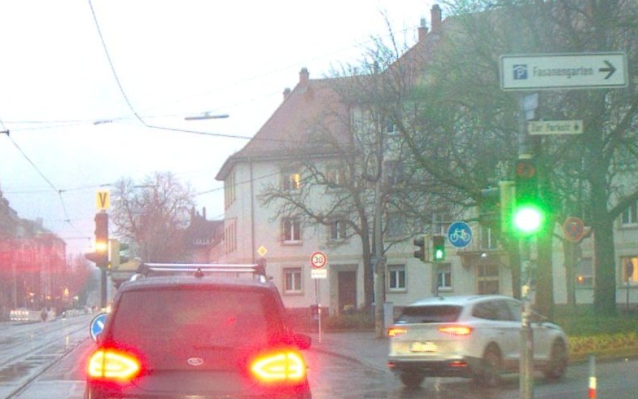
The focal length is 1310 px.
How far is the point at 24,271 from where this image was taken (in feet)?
90.3

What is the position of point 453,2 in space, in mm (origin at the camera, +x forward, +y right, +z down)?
(15534, 1561, -2169)

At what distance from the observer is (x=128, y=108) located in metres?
28.0

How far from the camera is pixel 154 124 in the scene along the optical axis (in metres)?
27.9

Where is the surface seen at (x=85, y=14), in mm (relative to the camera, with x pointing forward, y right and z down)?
(27664, -4883, -3687)

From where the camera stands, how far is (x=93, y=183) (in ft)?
91.6

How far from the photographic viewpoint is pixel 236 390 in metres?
9.55

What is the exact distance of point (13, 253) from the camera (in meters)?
26.6

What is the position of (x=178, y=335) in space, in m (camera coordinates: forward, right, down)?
(9.62, -1.04, 0.95)

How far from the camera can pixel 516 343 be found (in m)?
24.4

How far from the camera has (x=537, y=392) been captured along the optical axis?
72.8 ft

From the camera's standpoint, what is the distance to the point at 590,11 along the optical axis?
2269cm
